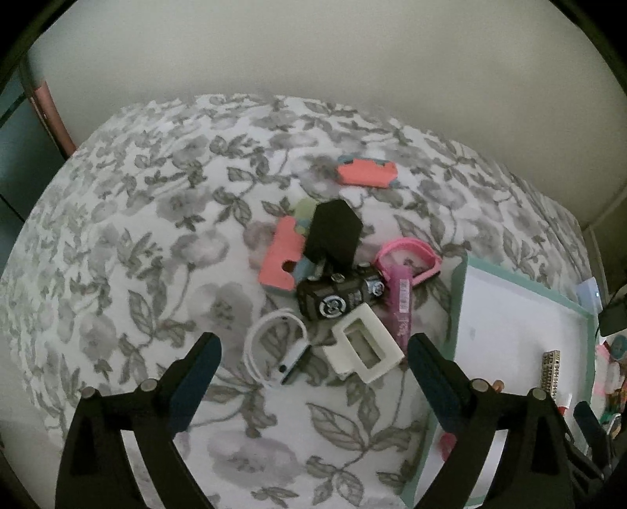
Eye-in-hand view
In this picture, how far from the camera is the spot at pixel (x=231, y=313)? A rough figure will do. 0.20 m
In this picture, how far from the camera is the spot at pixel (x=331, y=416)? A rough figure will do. 0.17 m
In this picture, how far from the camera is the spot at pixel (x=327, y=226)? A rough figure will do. 0.19 m
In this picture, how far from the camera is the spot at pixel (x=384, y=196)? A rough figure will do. 0.25 m
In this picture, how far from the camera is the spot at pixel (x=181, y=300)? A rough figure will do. 0.20 m
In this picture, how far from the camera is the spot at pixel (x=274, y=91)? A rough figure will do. 0.39 m
